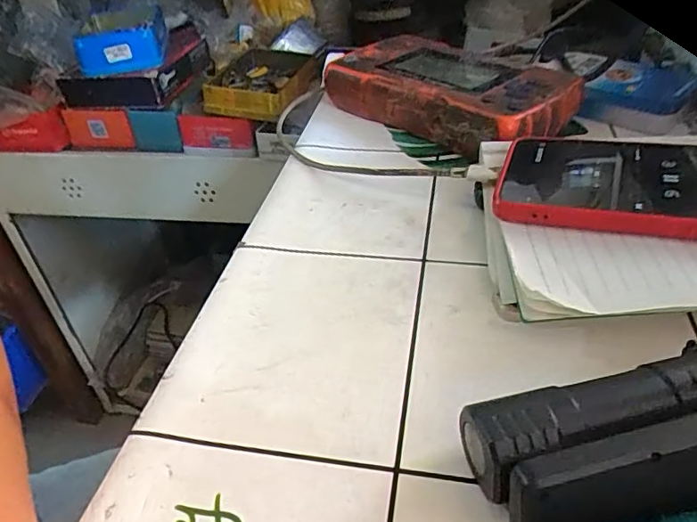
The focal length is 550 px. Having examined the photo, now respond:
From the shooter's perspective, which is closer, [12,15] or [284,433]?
[284,433]

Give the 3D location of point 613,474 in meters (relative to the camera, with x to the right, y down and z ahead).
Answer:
(0.077, 0.062, 0.159)

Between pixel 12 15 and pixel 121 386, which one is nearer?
pixel 12 15

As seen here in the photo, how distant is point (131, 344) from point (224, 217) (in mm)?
470

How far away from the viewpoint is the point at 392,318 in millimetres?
255

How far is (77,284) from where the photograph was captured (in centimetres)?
106.1

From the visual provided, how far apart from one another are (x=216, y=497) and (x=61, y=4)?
0.92 metres

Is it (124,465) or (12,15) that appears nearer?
(124,465)

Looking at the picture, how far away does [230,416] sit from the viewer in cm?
21.7

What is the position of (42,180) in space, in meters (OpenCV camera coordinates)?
(-0.429, -0.113, 0.765)

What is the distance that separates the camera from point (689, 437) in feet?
0.53

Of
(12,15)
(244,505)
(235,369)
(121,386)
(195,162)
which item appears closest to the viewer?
(244,505)

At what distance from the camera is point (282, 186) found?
36.0 centimetres

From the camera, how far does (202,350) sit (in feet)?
0.79

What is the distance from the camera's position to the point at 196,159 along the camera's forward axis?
0.71 meters

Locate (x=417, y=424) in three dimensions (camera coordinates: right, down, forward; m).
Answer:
(0.026, 0.063, 0.209)

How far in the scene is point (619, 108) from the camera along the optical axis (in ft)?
1.26

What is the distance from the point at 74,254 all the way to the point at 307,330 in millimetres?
957

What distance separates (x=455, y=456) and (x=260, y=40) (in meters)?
0.82

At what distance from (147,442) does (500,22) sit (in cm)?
64.0

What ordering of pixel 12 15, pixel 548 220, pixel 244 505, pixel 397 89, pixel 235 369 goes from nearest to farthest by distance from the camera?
1. pixel 244 505
2. pixel 235 369
3. pixel 548 220
4. pixel 397 89
5. pixel 12 15

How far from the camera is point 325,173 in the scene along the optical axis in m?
0.36

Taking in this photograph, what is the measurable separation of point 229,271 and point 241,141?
43.2cm
